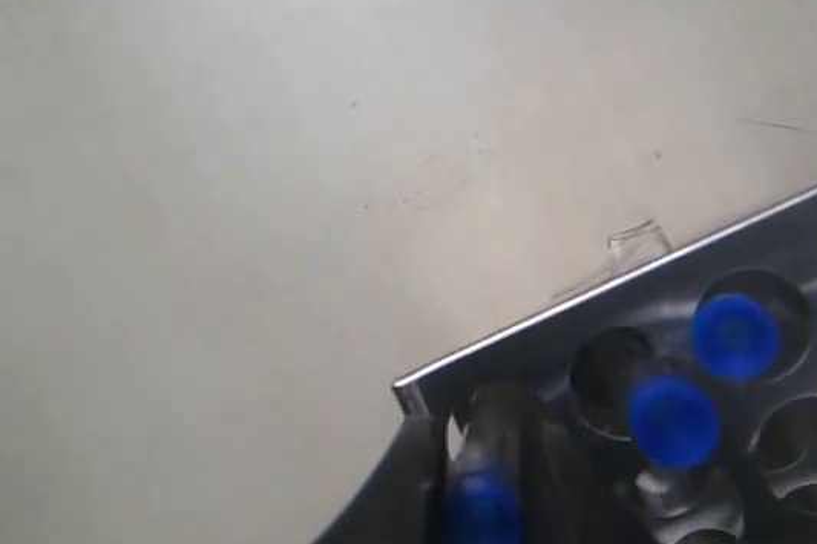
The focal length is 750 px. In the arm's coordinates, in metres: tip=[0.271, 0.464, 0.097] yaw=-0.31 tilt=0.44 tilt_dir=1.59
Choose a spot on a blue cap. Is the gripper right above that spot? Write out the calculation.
Blue cap: pixel (676, 428)
Where the gripper would land: (485, 471)
Error right in the picture ~ 0.029 m
Error up in the picture ~ 0.009 m
Picture right, in the arm's axes = (cos(yaw), sin(yaw)) = (cos(-0.31), sin(-0.31)) = (0.952, -0.305)
Picture up, in the arm's axes = (-sin(yaw), cos(yaw)) = (0.305, 0.952)
Move = error right * picture right + error up * picture up = 0.029 * (0.952, -0.305) + 0.009 * (0.305, 0.952) = (0.030, 0.000) m
Target = tip + move = (0.271, 0.464) + (0.030, 0.000) = (0.301, 0.464) m
Length of the move = sqrt(0.030**2 + 0.000**2) = 0.030 m
Lined up (within 0.02 m)? 0.030 >= 0.02, so no
